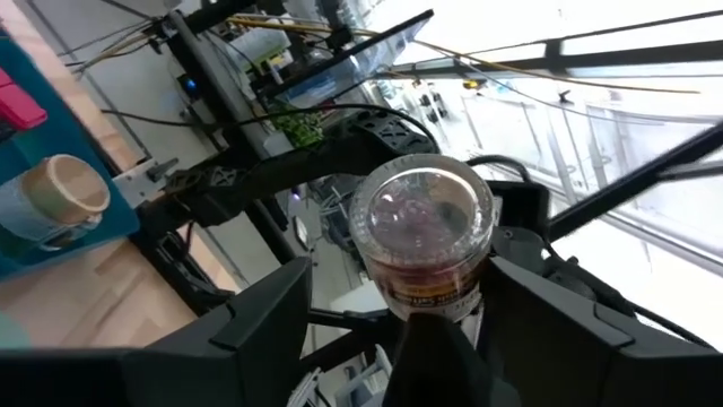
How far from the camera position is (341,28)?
3.306ft

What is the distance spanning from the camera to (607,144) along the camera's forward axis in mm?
2706

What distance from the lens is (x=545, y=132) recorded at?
336.1 cm

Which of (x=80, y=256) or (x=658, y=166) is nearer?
(x=80, y=256)

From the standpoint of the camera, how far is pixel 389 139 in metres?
0.432

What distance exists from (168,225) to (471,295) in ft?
1.789

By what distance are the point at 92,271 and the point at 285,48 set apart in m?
1.137

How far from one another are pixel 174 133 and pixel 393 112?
8.533 ft

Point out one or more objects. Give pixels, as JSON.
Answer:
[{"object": "clear lid", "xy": [420, 218]}]

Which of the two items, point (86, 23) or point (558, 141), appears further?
point (558, 141)

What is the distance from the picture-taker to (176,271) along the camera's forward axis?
0.561 meters

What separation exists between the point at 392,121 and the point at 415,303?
358 mm

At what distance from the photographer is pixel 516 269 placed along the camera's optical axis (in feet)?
0.313

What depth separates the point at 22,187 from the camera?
300 mm

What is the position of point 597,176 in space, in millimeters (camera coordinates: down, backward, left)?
(-240, -2887, -1847)

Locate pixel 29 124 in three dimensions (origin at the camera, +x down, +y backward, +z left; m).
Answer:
(-0.079, -0.348, 0.322)

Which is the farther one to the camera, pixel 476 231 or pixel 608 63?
pixel 608 63

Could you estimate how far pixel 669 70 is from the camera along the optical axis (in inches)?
64.84
